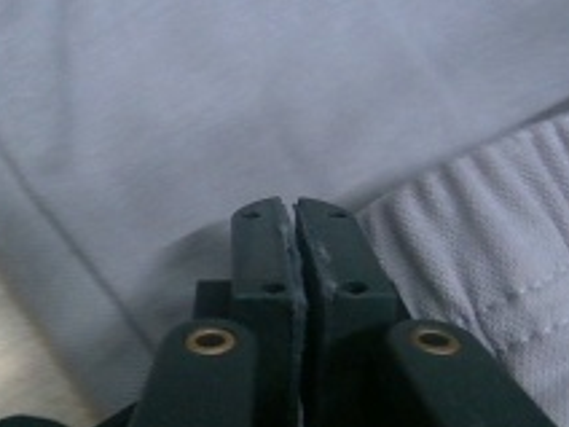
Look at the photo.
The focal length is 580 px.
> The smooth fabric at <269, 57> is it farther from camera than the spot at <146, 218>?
yes
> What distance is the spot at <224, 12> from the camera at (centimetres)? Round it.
about 15 centimetres
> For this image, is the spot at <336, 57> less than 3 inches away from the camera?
no
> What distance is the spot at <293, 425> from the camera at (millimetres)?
about 81 millimetres
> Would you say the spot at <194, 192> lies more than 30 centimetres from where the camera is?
no
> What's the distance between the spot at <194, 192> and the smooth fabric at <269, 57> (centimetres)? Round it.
about 5 centimetres
